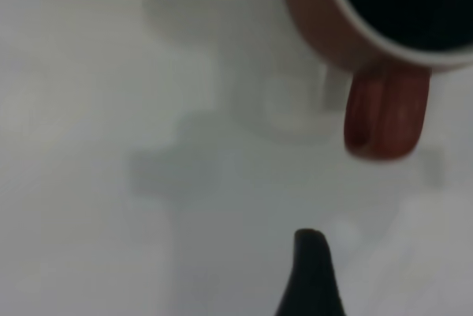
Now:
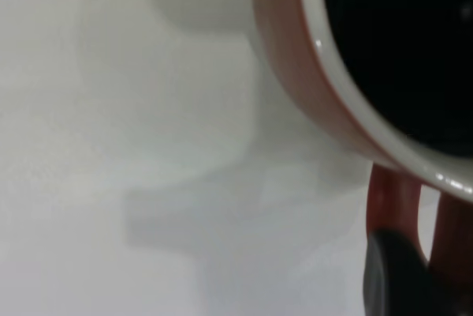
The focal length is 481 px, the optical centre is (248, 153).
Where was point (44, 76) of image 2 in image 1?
out of view
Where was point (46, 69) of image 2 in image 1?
out of view
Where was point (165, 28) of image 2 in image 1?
out of view
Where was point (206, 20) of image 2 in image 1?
out of view
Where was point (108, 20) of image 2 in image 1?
out of view
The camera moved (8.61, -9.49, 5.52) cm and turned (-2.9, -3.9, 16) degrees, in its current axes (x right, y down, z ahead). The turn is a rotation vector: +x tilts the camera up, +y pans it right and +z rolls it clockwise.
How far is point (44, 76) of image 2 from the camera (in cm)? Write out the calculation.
Match in image 1: out of view, so can't triangulate
Estimated depth ≈ 17.3 cm
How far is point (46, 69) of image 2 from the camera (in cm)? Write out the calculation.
Match in image 1: out of view, so can't triangulate
Estimated depth ≈ 17.3 cm
